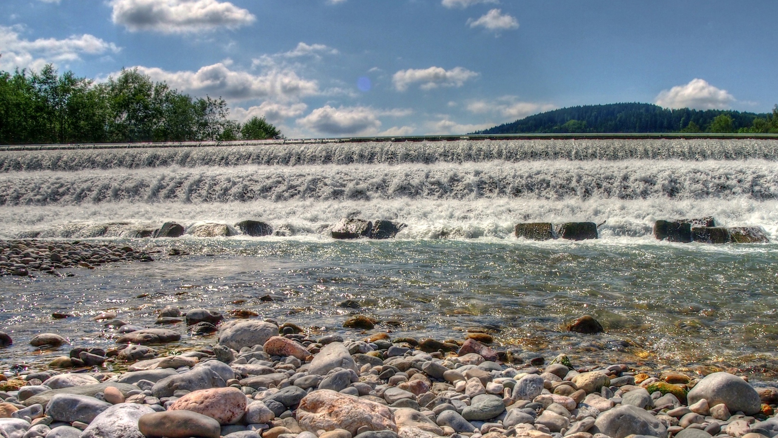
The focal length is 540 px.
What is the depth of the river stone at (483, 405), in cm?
313.7
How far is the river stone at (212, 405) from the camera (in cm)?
273.6
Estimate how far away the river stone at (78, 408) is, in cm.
279.3
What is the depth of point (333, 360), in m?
3.686
